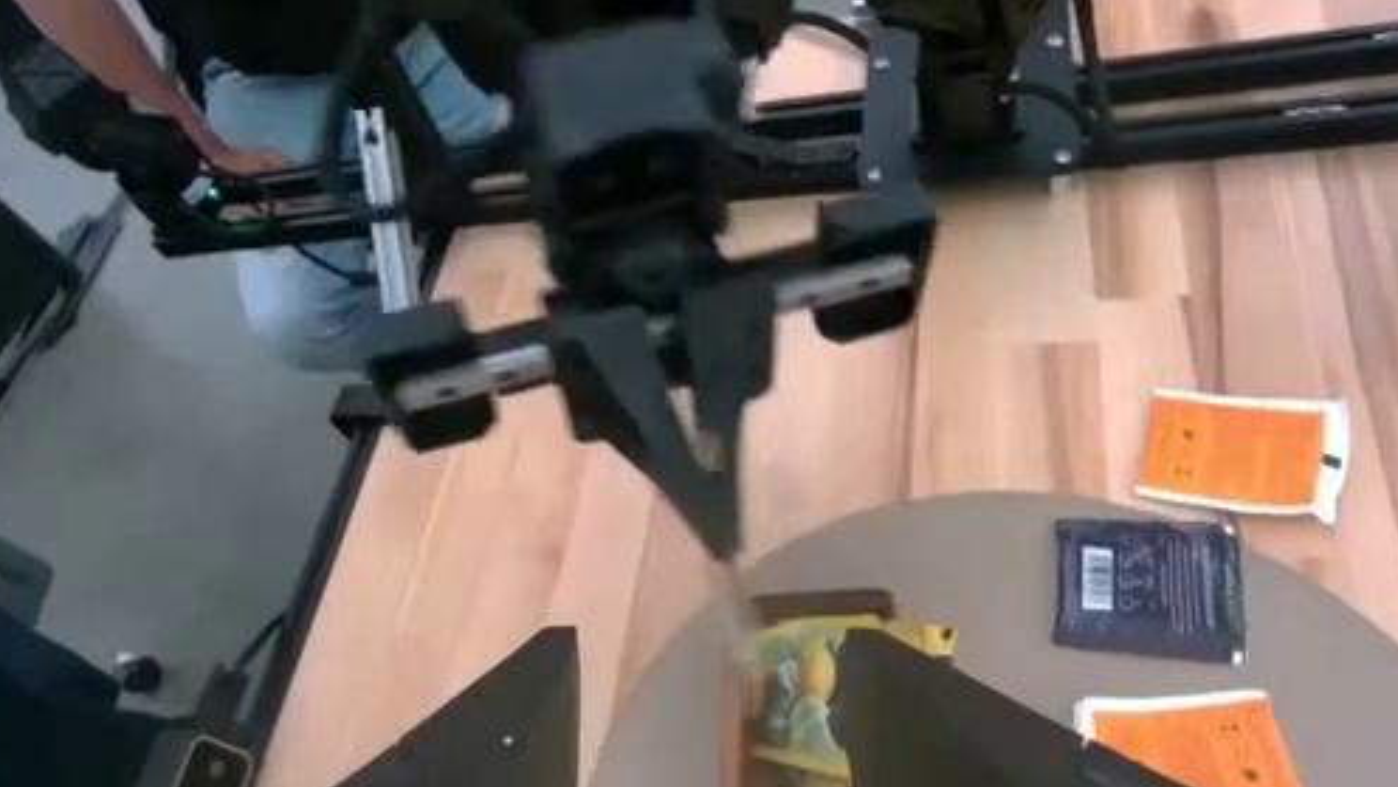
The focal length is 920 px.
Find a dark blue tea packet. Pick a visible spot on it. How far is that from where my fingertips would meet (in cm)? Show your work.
Where the fingertips would meet: at (722, 666), depth ≈ 10.9 cm
Dark blue tea packet: at (1145, 574), depth ≈ 41.0 cm
Forward = object depth − fingertip depth = 41.0 − 10.9 = 30.1 cm
Right of the fingertips ≈ 22.1 cm
Down from the fingertips ≈ 1.0 cm
Total distance = √(forward² + right² + down²) = √(30.1² + 22.1² + 1.0²) = 37.4 cm
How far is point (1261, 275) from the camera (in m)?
0.476
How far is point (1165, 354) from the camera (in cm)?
46.9
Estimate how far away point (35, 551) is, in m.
1.864
